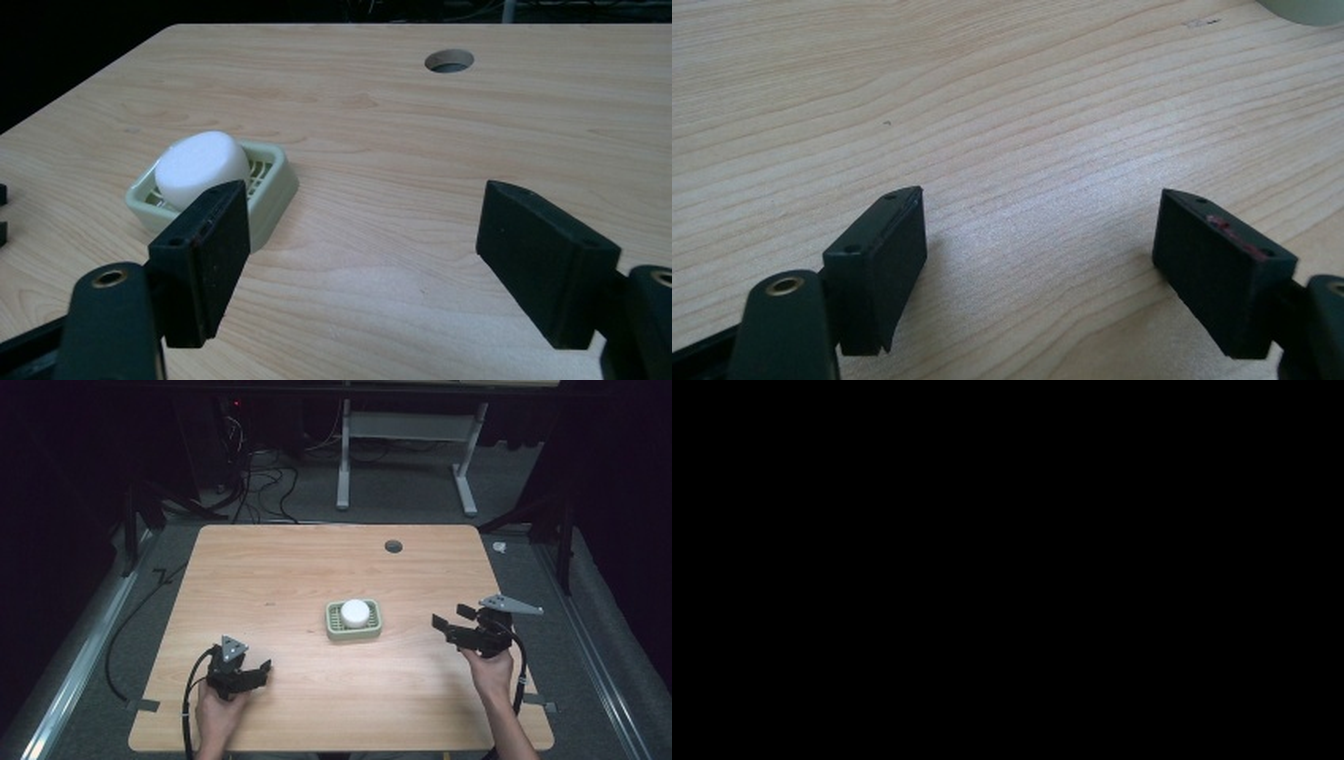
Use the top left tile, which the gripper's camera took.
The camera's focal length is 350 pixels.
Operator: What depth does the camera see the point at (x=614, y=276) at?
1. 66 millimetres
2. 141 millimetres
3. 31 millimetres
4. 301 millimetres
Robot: 1
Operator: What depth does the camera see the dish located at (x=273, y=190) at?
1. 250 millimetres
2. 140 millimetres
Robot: 1
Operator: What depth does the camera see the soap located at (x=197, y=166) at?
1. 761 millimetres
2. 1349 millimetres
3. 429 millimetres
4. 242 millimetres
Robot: 4
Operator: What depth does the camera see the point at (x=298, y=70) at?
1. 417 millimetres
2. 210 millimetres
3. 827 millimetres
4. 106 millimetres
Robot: 1
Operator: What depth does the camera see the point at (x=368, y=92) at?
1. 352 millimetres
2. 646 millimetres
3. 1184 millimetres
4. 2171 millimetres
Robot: 1
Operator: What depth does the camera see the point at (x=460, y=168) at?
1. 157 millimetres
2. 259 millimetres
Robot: 2
